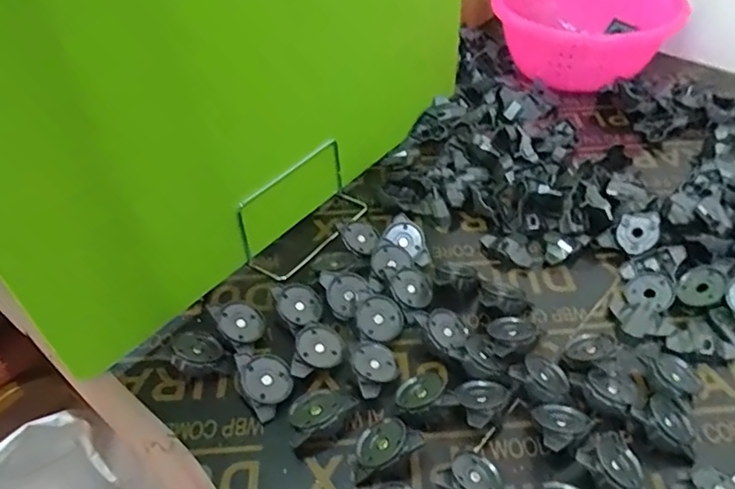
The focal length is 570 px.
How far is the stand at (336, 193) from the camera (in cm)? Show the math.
Edges: (335, 140), (245, 265)
Physical size ≈ 16.5 cm
Size in pixels = sqrt((335 - 245)^2 + (265 - 140)^2) = 154 px
Depth = focal length * physical size / size in pixels = 570 * 16.5 / 154 = 61.1 cm
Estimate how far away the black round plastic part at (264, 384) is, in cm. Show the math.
Edges: (263, 353), (263, 424)
Physical size ≈ 6.1 cm
Size in pixels = 424 - 353 = 71 px
Depth = focal length * physical size / size in pixels = 570 * 6.1 / 71 = 49.0 cm
